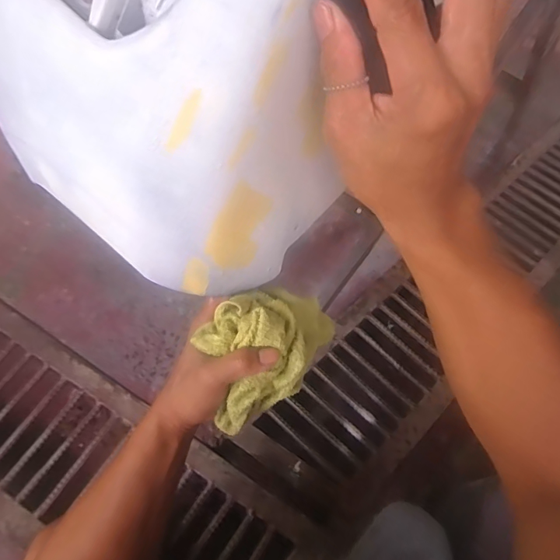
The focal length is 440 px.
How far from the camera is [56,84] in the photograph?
0.32 meters

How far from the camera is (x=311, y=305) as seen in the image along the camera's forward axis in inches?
16.50

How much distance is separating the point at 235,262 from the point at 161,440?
6.73 inches

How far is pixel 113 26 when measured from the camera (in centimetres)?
28.6

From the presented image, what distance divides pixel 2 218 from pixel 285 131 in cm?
117.6

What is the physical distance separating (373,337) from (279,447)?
355 millimetres

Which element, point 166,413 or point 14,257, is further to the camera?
point 14,257

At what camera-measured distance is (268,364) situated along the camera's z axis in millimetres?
355

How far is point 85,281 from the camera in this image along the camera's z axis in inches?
44.23

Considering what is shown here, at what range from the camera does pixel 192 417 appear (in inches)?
14.90

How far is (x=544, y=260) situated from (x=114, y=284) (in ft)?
3.86

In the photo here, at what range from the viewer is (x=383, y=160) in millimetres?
232

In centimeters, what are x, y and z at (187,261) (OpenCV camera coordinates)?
(-7.2, -1.4, 34.2)

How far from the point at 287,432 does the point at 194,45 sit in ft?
2.77

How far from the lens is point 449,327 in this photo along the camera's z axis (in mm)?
291

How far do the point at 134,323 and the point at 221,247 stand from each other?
0.78 metres

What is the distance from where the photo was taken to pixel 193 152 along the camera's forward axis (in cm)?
27.2

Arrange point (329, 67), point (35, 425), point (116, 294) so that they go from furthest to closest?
point (116, 294)
point (35, 425)
point (329, 67)

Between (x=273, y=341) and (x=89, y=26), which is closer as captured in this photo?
(x=89, y=26)

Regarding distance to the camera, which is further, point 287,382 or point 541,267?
point 541,267

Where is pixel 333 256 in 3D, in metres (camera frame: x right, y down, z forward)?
(0.141, -0.063, 1.157)

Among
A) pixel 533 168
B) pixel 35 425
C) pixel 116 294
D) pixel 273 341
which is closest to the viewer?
pixel 273 341

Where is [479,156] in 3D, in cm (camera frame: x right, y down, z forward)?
(61.8, -38.2, 135.3)
